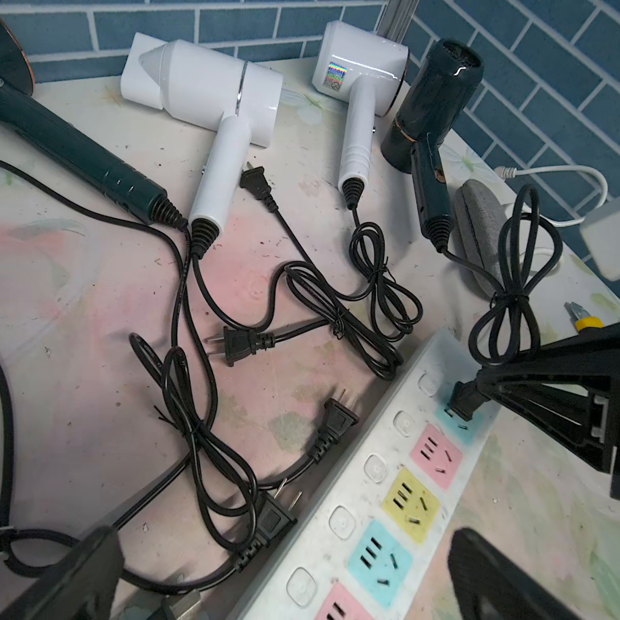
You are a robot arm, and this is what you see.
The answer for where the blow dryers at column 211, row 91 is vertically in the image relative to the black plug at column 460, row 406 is up.
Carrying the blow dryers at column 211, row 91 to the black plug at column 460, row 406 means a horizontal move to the right in the frame.
